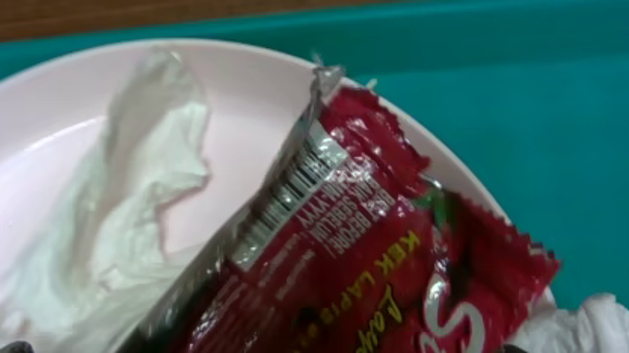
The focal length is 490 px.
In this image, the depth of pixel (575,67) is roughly 14.9 cm.
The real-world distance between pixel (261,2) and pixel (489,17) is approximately 6.9 cm.
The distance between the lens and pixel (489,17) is 14.2 cm.
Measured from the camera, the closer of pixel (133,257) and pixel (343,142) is pixel (343,142).
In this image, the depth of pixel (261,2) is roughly 16.1 cm.
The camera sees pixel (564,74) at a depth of 14.9 cm.
